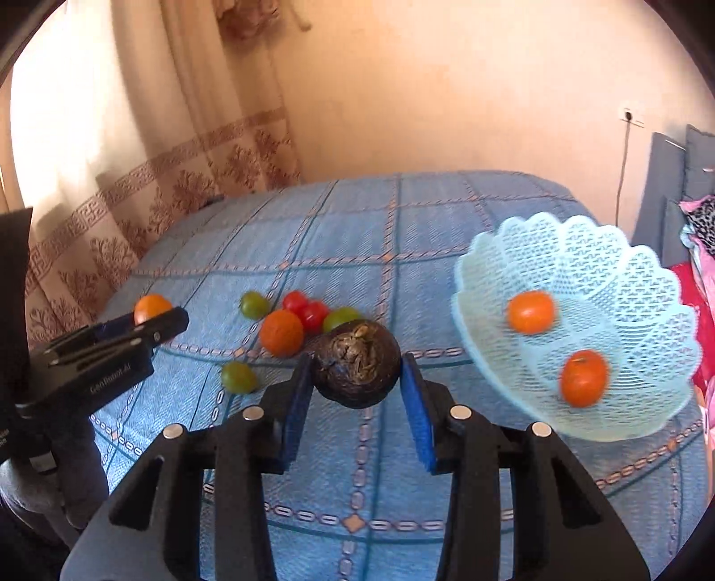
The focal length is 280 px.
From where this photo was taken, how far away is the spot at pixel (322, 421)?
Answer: 18.0 cm
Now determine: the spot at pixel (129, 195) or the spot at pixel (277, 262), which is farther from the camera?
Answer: the spot at pixel (129, 195)
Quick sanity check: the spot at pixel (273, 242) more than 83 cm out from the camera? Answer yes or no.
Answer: no
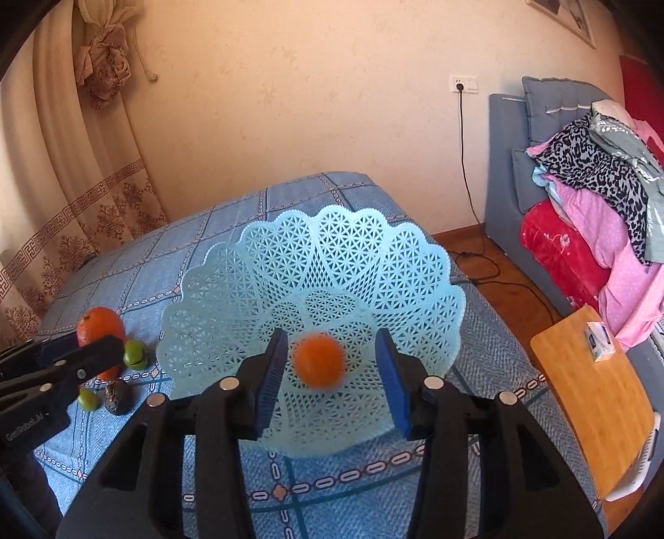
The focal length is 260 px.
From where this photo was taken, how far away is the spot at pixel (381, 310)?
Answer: 20.0 cm
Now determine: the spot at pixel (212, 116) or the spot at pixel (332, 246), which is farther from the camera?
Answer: the spot at pixel (212, 116)
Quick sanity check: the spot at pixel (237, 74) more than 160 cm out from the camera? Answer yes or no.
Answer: no
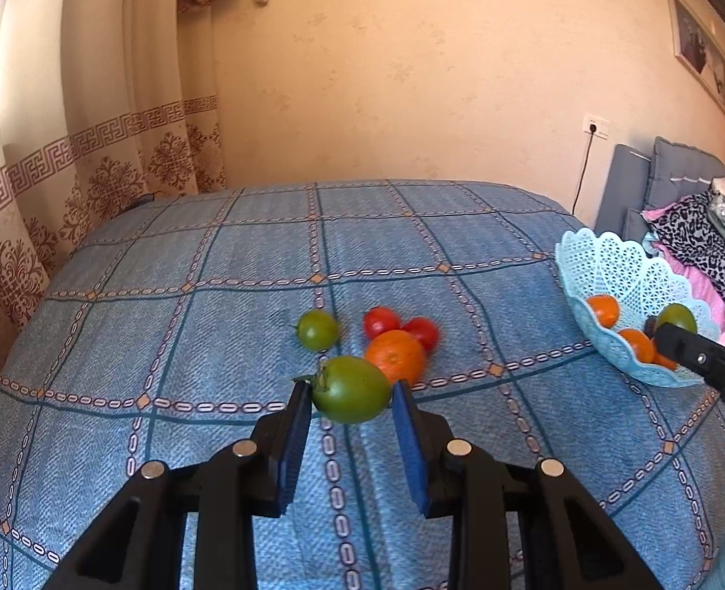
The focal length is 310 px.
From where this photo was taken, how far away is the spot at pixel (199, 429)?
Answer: 16.1 cm
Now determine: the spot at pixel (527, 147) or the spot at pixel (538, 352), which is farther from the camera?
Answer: the spot at pixel (527, 147)
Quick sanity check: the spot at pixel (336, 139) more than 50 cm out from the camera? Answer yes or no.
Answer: yes
